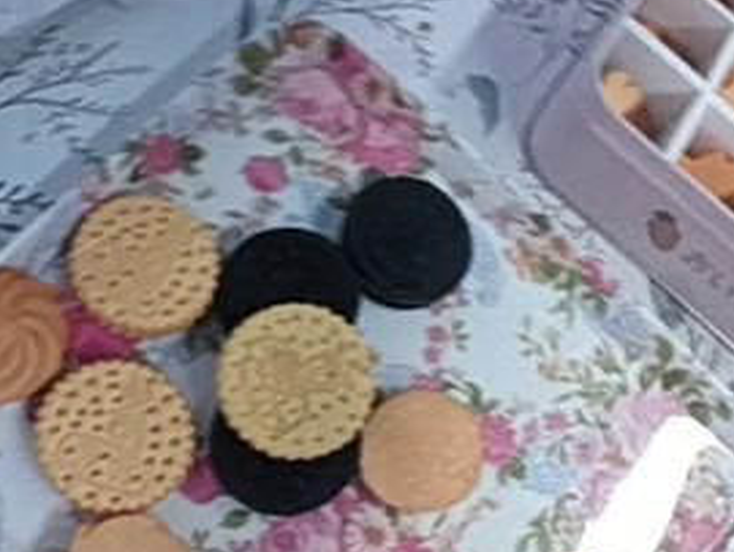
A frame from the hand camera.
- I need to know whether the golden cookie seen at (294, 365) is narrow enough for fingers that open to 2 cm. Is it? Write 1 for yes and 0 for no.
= 0
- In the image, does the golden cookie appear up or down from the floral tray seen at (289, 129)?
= down
